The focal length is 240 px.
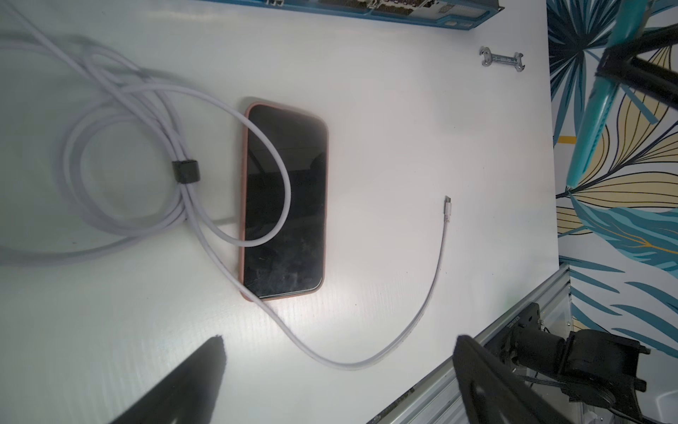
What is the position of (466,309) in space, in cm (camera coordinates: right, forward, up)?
(19.4, 36.0, -14.0)

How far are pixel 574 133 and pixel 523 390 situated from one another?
0.73 m

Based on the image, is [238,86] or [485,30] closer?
[238,86]

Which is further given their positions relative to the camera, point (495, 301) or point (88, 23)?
point (495, 301)

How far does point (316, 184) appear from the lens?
21.4 cm

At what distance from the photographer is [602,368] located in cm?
31.2

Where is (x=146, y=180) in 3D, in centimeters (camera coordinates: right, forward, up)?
(-12.9, 15.9, 1.9)

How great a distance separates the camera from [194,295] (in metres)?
0.17

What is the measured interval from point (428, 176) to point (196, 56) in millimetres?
270

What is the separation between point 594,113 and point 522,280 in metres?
0.36

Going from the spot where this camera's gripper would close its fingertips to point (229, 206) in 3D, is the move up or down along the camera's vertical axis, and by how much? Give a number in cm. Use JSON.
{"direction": "up", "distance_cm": 5.3}

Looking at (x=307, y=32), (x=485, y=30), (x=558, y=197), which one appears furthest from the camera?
(x=558, y=197)

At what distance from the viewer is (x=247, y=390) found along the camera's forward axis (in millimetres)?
193

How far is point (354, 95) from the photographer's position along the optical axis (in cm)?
25.1

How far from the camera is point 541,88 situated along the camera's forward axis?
0.51m

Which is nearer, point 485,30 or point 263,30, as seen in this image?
point 263,30

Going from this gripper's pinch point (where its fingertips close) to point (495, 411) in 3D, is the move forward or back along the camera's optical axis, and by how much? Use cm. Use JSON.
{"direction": "back", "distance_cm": 2.2}

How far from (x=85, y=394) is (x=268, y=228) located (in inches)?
5.58

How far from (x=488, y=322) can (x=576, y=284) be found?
1.317 feet

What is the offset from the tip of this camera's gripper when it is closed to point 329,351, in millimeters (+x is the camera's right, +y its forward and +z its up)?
(-9, 139, -80)

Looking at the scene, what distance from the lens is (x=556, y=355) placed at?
1.200 ft

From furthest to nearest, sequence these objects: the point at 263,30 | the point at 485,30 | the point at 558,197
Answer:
the point at 558,197 > the point at 485,30 > the point at 263,30

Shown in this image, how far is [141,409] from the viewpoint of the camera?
0.06m

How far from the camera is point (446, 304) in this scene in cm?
33.5

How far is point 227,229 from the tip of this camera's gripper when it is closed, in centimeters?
13.1

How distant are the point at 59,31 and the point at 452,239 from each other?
0.41m

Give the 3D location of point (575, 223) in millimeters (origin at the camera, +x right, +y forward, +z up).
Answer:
(576, 576, -30)
